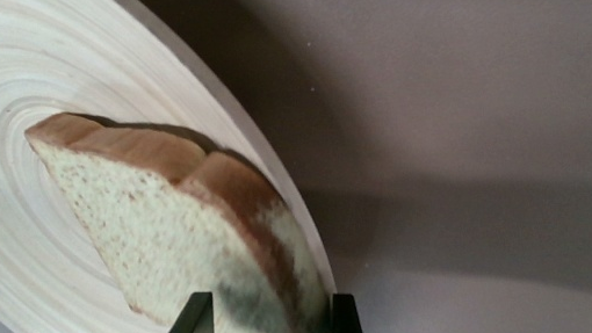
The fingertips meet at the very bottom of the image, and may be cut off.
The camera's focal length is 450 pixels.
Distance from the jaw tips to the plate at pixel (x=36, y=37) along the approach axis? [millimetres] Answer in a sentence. The approach depth from the fingertips to the plate at pixel (x=36, y=37) is about 22 mm.
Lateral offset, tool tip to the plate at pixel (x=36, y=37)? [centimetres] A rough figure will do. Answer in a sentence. With respect to the gripper tips, the lateral displacement of the plate at pixel (x=36, y=37) is 9 cm to the left.
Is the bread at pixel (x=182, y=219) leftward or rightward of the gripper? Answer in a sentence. The side of the gripper that the bread at pixel (x=182, y=219) is on is the left.
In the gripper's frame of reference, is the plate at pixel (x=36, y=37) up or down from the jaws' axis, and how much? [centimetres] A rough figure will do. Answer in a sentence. The up/down move of the end effector in its own frame that lines it up with the plate at pixel (x=36, y=37) is 10 cm up.
